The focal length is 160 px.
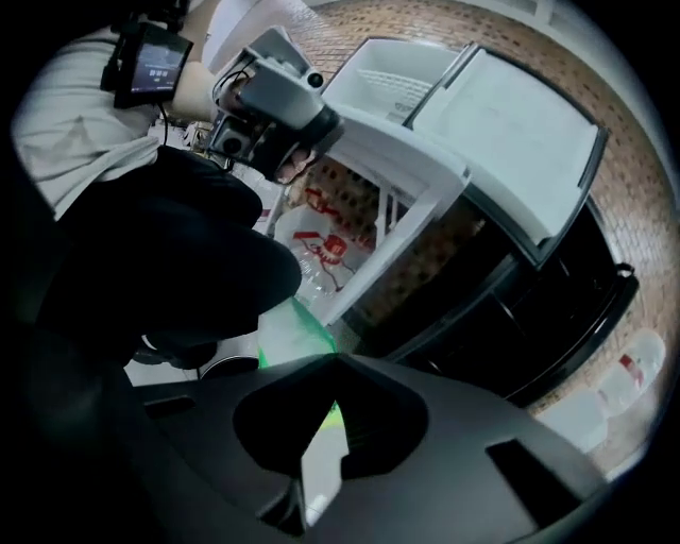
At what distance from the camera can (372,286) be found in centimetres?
82.3

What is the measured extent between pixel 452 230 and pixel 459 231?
32 mm

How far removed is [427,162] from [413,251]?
1.907 feet

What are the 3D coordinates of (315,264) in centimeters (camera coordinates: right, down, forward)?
(-6.3, -2.7, 44.4)

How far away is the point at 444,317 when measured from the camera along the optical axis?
33.7 centimetres

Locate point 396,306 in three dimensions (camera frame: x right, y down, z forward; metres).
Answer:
(0.297, 0.164, 0.773)

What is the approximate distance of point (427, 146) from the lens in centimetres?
13.8

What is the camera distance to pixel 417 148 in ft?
0.473

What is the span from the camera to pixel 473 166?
8.09 inches

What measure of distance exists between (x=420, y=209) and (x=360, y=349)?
31.29 inches

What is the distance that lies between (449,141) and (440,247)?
479 millimetres

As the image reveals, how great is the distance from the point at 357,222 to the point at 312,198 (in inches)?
9.93

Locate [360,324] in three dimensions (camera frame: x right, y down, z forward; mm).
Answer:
(133, 295, 906)

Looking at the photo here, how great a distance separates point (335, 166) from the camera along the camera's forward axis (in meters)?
0.801

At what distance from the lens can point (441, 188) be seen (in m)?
0.183

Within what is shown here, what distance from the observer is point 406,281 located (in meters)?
0.728

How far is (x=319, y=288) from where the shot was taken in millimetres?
454
